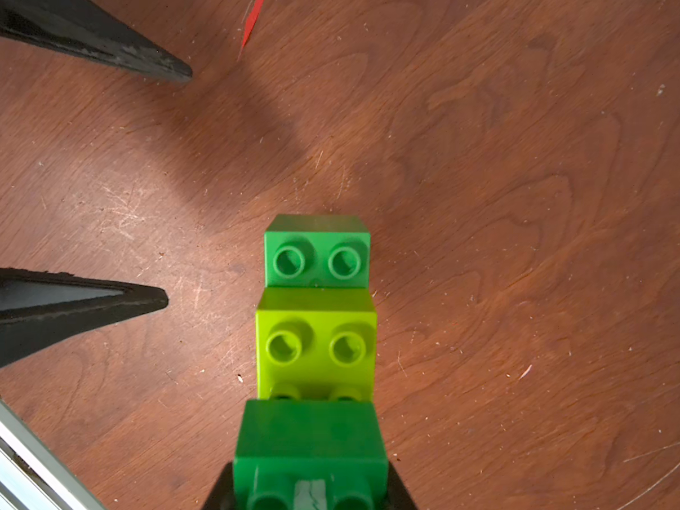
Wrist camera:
Q: Which one is more in the foreground, the spot at pixel (514, 35) or the spot at pixel (96, 389)?
A: Between the spot at pixel (514, 35) and the spot at pixel (96, 389), the lens is nearest to the spot at pixel (514, 35).
Q: Looking at this photo, what's the depth of the spot at pixel (376, 145)?
A: From the lens, the spot at pixel (376, 145) is about 0.237 m away.
Q: Please identify which of the spot at pixel (67, 188) and the spot at pixel (652, 421) is nearest the camera.
A: For the spot at pixel (67, 188) versus the spot at pixel (652, 421), closer to the camera is the spot at pixel (67, 188).
